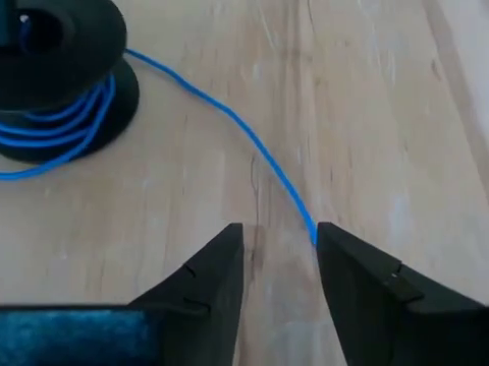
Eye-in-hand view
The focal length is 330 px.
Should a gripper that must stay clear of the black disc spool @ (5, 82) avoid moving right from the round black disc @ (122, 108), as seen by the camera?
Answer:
no
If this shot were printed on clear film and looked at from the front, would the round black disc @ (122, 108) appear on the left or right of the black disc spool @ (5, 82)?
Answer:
right
